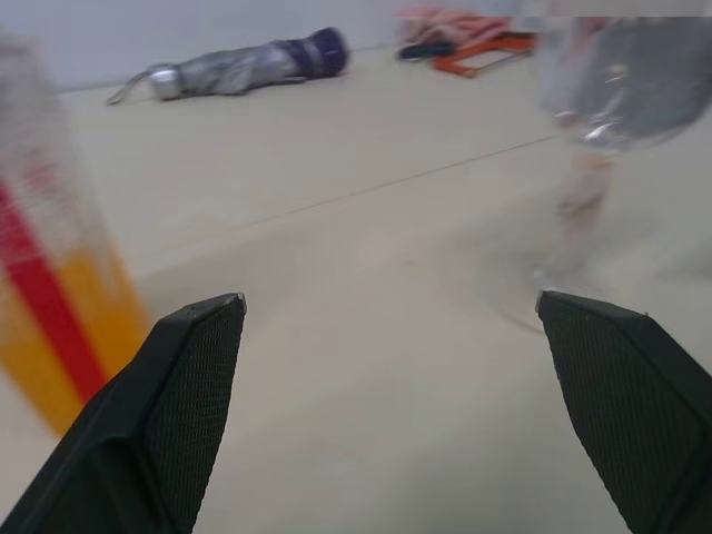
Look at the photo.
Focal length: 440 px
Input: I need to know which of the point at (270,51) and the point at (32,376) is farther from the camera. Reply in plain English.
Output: I'd go with the point at (270,51).
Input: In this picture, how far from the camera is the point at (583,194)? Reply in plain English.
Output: 0.195 m.
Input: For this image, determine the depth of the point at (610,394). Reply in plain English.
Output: Estimated at 0.076 m.
